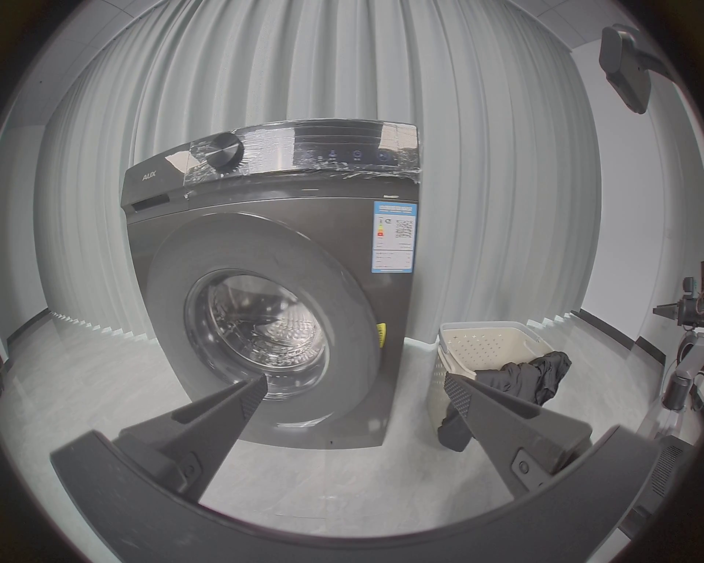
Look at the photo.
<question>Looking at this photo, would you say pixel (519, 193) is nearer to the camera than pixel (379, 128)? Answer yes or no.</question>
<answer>no</answer>
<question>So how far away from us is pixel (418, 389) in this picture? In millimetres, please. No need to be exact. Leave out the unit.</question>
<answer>741</answer>
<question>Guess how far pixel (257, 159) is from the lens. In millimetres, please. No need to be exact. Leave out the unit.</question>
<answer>229</answer>
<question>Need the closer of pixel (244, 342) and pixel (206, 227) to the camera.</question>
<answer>pixel (206, 227)</answer>
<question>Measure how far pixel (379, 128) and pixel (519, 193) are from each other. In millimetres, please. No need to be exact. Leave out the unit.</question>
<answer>1129</answer>
